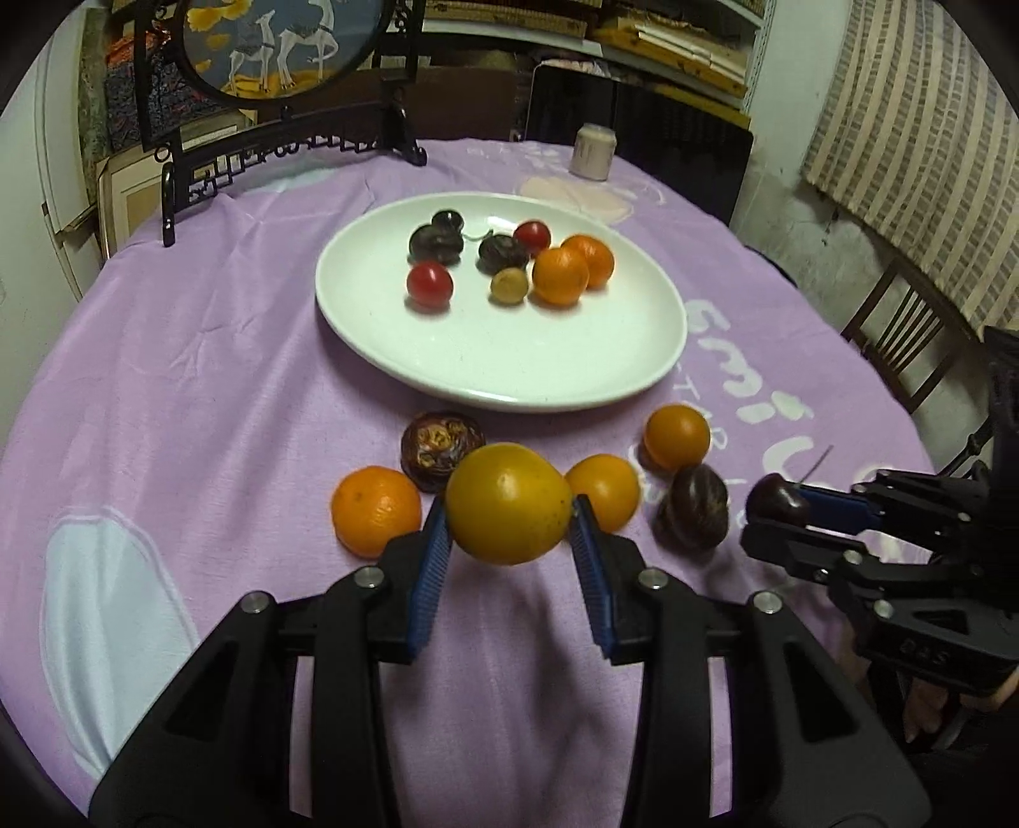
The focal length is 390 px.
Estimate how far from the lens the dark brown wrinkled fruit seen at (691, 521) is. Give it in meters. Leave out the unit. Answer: 0.155
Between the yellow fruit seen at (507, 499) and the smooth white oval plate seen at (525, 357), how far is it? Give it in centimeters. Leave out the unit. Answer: 14.6
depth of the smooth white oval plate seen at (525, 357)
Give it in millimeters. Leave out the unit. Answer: 235
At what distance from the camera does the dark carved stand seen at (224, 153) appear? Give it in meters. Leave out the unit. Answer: 0.329
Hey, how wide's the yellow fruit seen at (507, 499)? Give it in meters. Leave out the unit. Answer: 0.035
